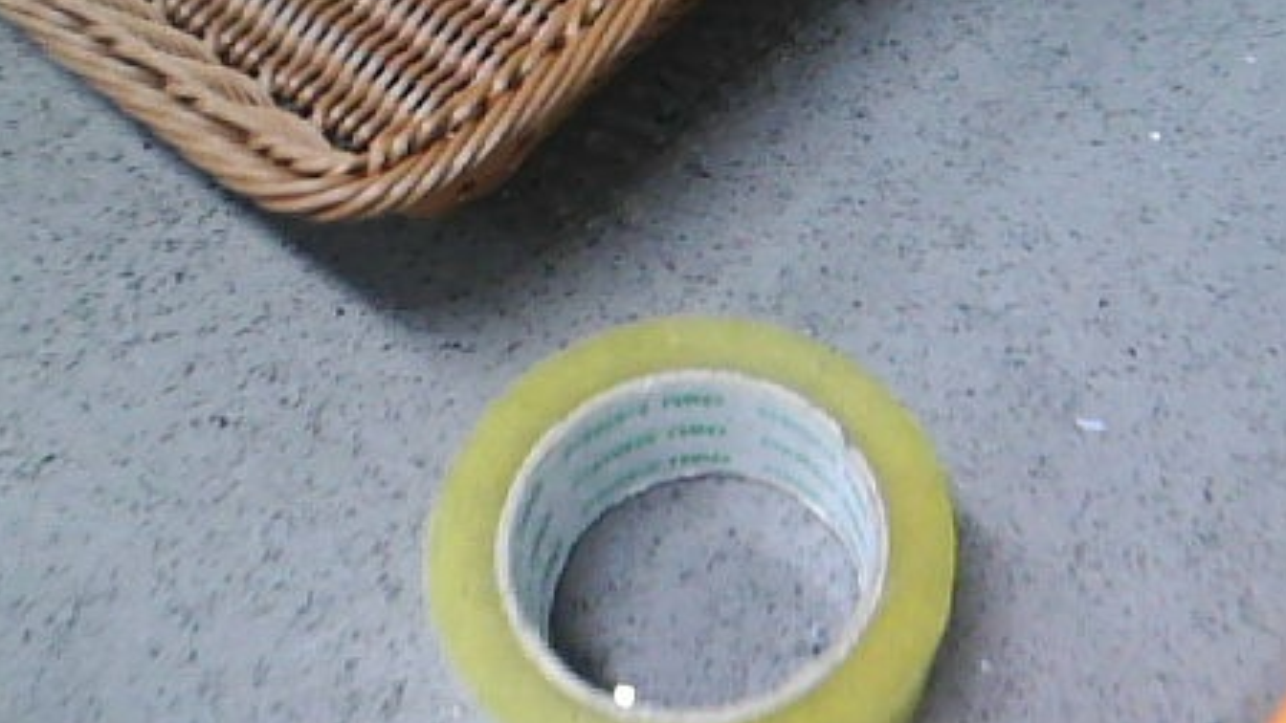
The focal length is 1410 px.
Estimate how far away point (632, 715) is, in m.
0.280
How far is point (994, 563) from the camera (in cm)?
34.7
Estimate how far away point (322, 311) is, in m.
0.371
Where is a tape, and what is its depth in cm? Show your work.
Position in the image: (650, 403)
Opposite edges: (483, 417), (913, 704)
Size in the image = sqrt((913 - 483)^2 + (704 - 417)^2) = 517 px
Actual size: about 11.1 cm
Distance from the camera = focal length * actual size / size in the image = 1410 * 11.1 / 517 = 30.3 cm
